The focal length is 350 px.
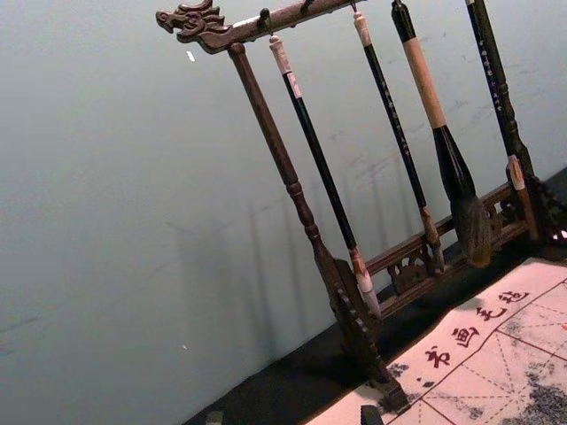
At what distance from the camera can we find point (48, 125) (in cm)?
29.5

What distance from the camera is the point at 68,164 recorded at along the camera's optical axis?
301 millimetres

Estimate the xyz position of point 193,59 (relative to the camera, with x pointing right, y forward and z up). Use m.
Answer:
(-0.086, 0.328, 0.139)

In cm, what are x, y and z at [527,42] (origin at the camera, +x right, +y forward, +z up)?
(33.9, 48.3, 23.1)

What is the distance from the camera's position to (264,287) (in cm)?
36.1

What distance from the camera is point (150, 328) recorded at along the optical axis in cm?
33.0

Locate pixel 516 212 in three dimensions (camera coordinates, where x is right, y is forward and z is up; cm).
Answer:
(21.8, 32.6, -0.5)

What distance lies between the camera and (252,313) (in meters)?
0.359

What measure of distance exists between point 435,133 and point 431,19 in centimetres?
24.4

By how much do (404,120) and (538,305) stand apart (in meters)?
0.233

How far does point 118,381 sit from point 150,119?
0.808 ft

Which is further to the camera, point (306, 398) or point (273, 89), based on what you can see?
point (273, 89)

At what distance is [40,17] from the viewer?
0.949 ft

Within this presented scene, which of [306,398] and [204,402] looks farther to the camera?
[204,402]

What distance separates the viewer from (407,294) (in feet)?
0.919

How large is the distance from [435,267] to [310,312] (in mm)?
145

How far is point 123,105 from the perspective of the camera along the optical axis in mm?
312

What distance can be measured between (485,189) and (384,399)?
13.23 inches

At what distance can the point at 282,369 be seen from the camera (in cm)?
32.8

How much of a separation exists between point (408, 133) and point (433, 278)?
0.194 meters
